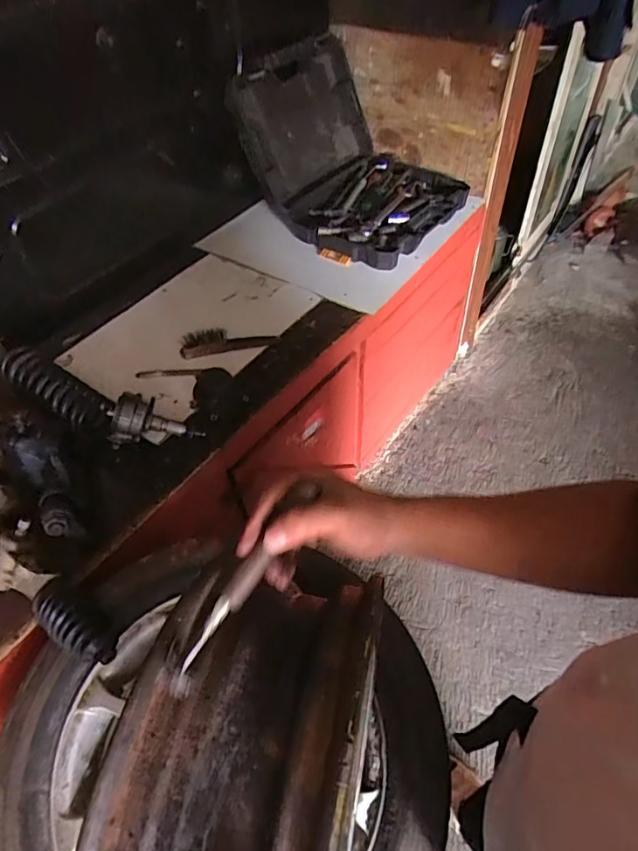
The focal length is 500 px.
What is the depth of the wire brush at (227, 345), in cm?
106.3
